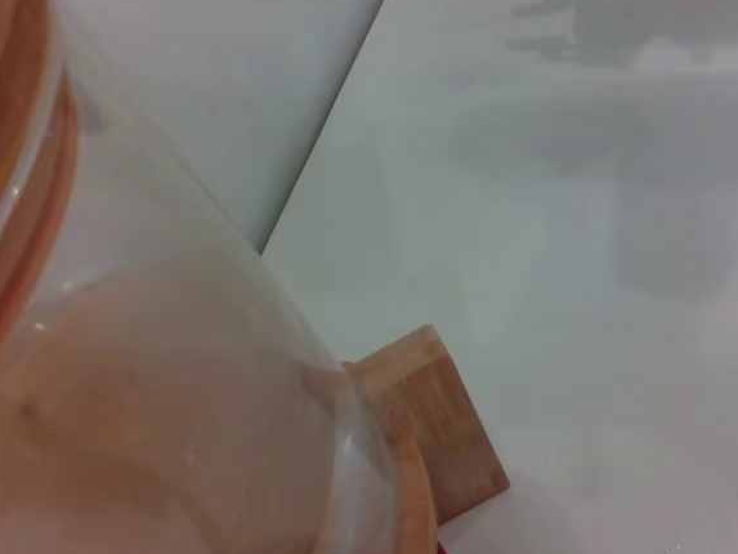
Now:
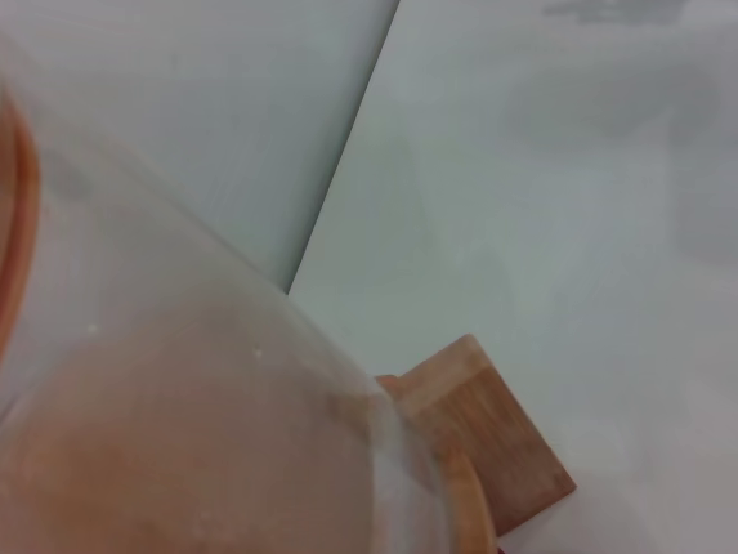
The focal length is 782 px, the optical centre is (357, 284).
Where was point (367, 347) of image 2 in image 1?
[320, 341]
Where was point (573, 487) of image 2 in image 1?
[507, 486]
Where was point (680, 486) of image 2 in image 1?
[606, 489]
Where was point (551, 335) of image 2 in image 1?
[497, 342]
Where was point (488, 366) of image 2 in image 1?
[445, 355]
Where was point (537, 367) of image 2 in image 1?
[482, 371]
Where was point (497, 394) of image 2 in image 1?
[451, 384]
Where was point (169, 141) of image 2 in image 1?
[145, 122]
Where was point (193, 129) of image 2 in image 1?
[170, 113]
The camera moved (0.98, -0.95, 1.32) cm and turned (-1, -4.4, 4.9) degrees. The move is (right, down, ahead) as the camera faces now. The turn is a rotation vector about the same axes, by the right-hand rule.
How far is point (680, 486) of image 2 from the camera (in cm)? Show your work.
Same point in image 1: (606, 489)
Lens distortion: small
With the camera's turn undone = (606, 489) rotated by (1, 4.4, -4.9) degrees = (689, 455)
Disparity in y = 455 - 486 = -31 px
Pixels from centre = 455 - 284 = 171 px
Depth = (focal length × move down - pixels from centre × move ahead) / disparity = (782 × (-0.95) - 171 × 1.32) / (-31) = (-742.9 - 225.72) / (-31) = -968.62 / (-31) = 31.2 cm
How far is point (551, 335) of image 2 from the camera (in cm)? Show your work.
Same point in image 1: (497, 342)
Lens distortion: small
With the camera's turn undone = (497, 342) rotated by (1, 4.4, -4.9) degrees = (564, 314)
Disparity in y = 314 - 335 = -21 px
Pixels from centre = 314 - 284 = 30 px
Depth = (focal length × move down - pixels from centre × move ahead) / disparity = (782 × (-0.95) - 30 × 1.32) / (-21) = (-742.9 - 39.6) / (-21) = -782.5 / (-21) = 37.3 cm
